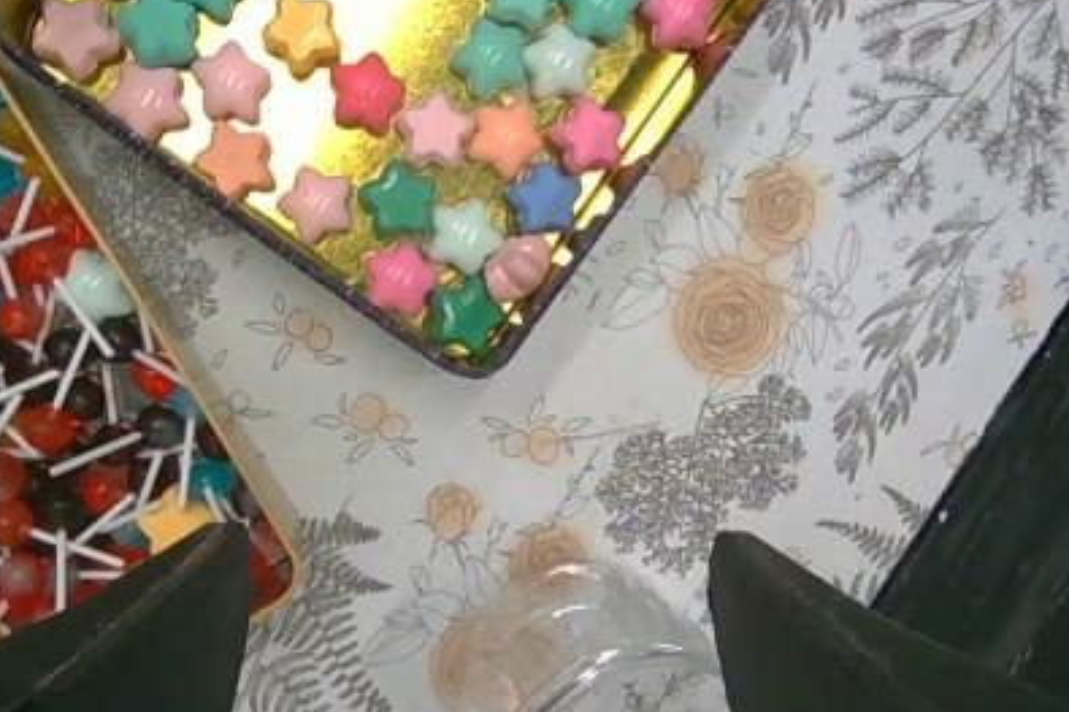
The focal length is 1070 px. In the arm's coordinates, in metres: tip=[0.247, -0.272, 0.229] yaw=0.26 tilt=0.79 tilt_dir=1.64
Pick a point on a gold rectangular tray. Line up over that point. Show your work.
Gold rectangular tray: at (415, 9)
Spot straight below the gripper: (369, 413)
Offset right in the picture ≈ 0.015 m
Offset up in the picture ≈ 0.126 m
Picture right, in the arm's axes = (cos(yaw), sin(yaw)) = (cos(0.26), sin(0.26)) = (0.966, 0.257)
Picture up, in the arm's axes = (-sin(yaw), cos(yaw)) = (-0.257, 0.966)
Move = offset right * picture right + offset up * picture up = 0.015 * (0.966, 0.257) + 0.126 * (-0.257, 0.966) = (-0.018, 0.126) m
Goal = tip + move = (0.247, -0.272) + (-0.018, 0.126) = (0.229, -0.146) m
Distance to move = sqrt((-0.018)^2 + 0.126^2) = 0.127 m
Lined up to begin with (within 0.02 m)? 0.127 >= 0.02, so no
